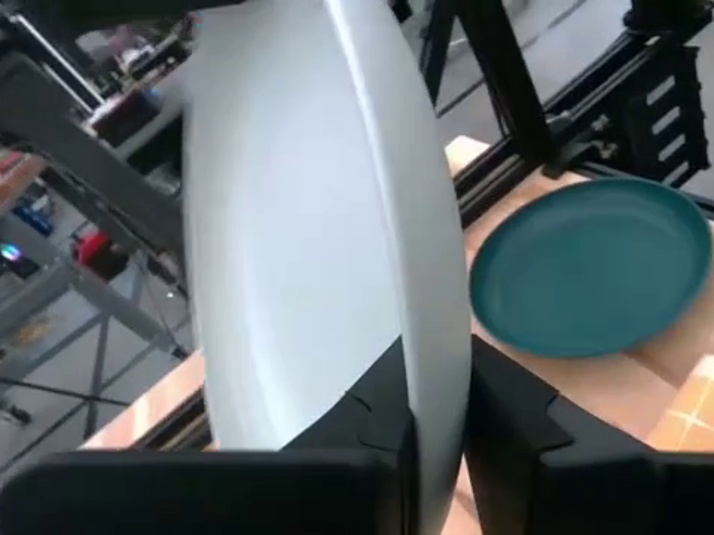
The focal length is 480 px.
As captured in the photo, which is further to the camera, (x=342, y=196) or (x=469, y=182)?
(x=469, y=182)

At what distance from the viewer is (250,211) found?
0.174 metres

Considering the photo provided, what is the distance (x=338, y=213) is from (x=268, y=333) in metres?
0.062

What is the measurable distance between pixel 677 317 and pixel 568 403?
35.2cm

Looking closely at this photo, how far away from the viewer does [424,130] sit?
0.074 metres

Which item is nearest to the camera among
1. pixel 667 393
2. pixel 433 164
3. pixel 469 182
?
pixel 433 164

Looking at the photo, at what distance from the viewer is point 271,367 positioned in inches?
6.84

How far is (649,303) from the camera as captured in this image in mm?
366

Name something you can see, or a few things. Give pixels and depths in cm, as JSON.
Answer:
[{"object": "dark teal plate", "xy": [588, 268], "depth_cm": 42.6}]

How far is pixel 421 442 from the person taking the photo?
7.0cm

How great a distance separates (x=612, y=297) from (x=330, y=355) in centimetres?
33.2

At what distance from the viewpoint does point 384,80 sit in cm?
7.1

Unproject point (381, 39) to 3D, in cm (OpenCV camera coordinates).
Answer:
(0.4, -3.5, 7.4)

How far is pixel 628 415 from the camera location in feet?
1.061

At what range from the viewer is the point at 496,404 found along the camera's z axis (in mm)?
73

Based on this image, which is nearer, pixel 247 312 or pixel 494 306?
pixel 247 312

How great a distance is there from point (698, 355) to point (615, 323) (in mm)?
63

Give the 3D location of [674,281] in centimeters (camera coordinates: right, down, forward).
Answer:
(25.6, 1.1, 36.5)
